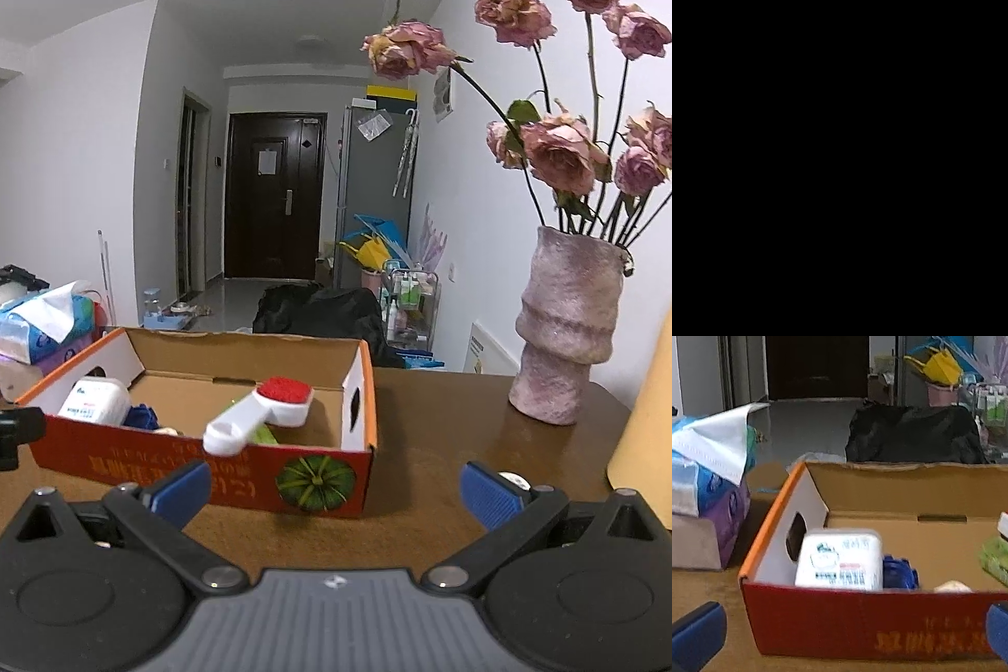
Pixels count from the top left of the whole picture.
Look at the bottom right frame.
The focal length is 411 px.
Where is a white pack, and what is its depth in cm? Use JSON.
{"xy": [840, 558], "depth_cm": 29.7}
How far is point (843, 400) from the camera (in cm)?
447.4
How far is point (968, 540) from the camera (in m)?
0.433
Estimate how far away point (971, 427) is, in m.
1.455
